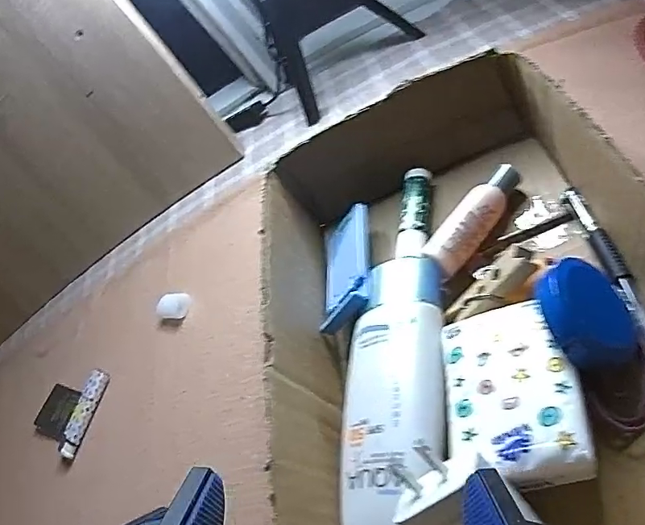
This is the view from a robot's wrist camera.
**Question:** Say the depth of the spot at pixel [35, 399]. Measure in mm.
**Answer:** The camera is 461 mm from the spot at pixel [35, 399].

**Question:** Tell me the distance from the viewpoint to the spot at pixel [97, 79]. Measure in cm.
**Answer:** The depth is 42.9 cm.

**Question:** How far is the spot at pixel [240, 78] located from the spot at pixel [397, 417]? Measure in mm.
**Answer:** Roughly 497 mm in a straight line.

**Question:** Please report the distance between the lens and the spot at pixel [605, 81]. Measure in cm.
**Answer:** 28.9 cm.

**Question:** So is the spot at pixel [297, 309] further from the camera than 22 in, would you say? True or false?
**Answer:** False

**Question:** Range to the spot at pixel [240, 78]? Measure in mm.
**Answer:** Roughly 575 mm from the viewpoint.

